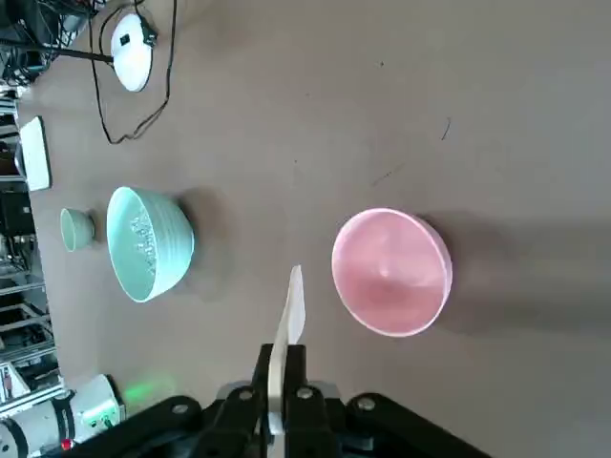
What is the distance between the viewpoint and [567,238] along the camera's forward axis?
0.287m

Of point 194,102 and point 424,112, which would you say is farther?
point 194,102

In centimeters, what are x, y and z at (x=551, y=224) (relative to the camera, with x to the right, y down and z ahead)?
(19.6, -0.5, 29.3)

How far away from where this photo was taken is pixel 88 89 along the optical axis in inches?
35.86

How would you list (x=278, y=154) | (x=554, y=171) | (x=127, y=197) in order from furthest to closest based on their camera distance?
(x=127, y=197) > (x=278, y=154) > (x=554, y=171)

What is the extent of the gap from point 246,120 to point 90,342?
1.042m

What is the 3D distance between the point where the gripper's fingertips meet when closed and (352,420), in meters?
0.061

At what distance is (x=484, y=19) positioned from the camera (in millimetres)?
306

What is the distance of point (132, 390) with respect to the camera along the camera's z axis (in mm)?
988

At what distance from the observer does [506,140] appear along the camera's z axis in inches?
12.08

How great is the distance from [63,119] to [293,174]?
95.1cm

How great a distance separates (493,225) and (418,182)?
80 mm

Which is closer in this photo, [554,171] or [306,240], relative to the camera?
[554,171]

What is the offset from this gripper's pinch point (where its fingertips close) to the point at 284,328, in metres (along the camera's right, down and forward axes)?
(-0.001, -0.011, 0.010)

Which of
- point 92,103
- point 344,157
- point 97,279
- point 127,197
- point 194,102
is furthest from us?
point 97,279

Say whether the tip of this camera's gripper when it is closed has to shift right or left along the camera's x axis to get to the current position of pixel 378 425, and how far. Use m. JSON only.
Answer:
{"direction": "right", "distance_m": 0.027}

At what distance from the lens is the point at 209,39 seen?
1.834 ft

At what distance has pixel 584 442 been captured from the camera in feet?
0.980

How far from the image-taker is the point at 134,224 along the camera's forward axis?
696mm

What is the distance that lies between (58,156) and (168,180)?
0.698m

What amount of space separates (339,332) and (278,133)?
0.268 m

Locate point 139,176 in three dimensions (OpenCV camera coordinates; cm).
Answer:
(-35.3, -11.6, 77.9)

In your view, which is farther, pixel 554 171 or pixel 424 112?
pixel 424 112

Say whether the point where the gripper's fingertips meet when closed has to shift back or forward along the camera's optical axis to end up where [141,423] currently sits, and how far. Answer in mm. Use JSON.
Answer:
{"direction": "back", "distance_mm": 59}

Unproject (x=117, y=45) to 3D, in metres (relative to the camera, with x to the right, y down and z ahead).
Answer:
(-0.353, -0.347, 0.685)

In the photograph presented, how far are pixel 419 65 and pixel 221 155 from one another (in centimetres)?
33.5

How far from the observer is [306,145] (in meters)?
0.455
